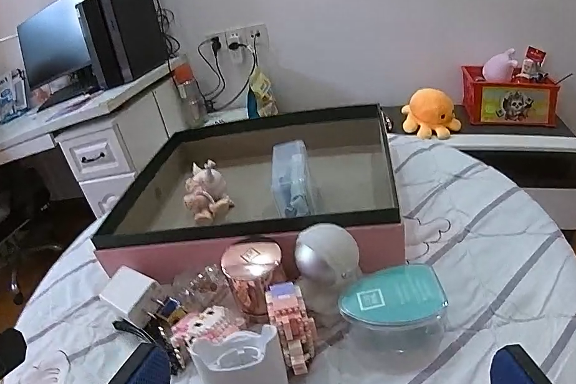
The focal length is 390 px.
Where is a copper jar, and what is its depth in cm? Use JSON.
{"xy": [250, 277], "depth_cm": 25.8}
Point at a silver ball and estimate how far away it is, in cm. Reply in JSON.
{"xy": [326, 254], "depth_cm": 25.0}
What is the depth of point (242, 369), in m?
0.203
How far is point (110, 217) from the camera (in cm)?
34.0
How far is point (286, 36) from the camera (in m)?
1.300
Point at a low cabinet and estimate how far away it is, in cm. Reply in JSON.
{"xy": [521, 151], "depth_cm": 106.7}
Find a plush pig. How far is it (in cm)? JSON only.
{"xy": [207, 189], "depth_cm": 38.3}
